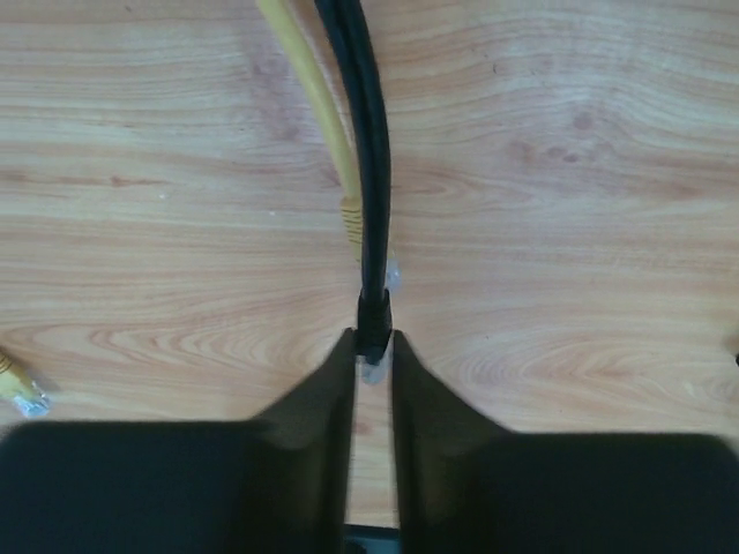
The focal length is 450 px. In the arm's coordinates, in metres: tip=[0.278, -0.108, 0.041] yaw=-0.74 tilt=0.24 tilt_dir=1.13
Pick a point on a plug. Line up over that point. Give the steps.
Plug: pixel (373, 317)
Spot straight below the gripper: (373, 342)
Offset right in the picture: about 0.002 m
Offset up in the picture: about 0.019 m
Picture right, in the arm's axes = (cos(yaw), sin(yaw)) = (cos(-0.74), sin(-0.74)) = (0.738, -0.674)
Picture up, in the arm's axes = (-sin(yaw), cos(yaw)) = (0.674, 0.738)
Move = offset right * picture right + offset up * picture up = 0.002 * (0.738, -0.674) + 0.019 * (0.674, 0.738) = (0.014, 0.013) m
New position = tip + move = (0.278, -0.108) + (0.014, 0.013) = (0.292, -0.095) m
Length of the move = sqrt(0.014^2 + 0.013^2) = 0.019 m
Lined up before the move (within 0.02 m)? 0.019 < 0.02, so yes
